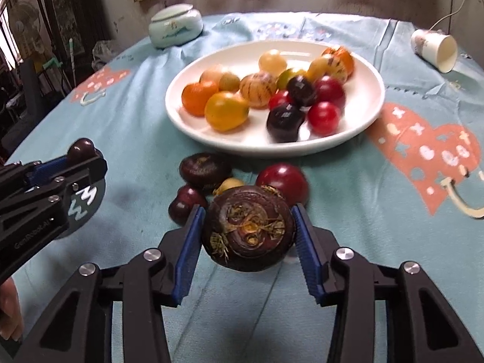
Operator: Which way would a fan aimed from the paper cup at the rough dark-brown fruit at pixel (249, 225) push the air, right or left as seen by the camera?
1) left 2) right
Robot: 1
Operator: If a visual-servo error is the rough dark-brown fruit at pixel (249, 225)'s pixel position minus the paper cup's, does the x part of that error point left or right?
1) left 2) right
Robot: 1
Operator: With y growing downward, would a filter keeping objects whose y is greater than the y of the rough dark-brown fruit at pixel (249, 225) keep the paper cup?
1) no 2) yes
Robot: 1
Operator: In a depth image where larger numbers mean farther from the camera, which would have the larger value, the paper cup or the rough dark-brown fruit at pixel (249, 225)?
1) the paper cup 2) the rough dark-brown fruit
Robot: 1
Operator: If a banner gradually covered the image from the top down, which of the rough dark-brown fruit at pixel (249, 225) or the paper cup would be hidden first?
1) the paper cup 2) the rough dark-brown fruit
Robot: 1
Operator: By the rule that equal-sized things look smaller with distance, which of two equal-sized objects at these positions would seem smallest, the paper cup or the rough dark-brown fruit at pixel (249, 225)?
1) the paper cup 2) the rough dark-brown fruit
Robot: 1
